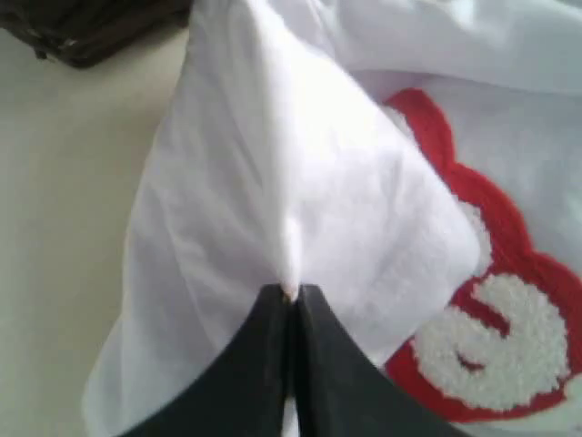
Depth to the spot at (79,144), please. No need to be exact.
approximately 0.18m

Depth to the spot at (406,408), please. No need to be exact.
approximately 0.07m

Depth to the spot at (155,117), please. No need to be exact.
approximately 0.18m

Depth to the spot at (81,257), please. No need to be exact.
approximately 0.18m

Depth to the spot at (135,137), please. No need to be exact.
approximately 0.18m

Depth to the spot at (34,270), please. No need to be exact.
approximately 0.18m

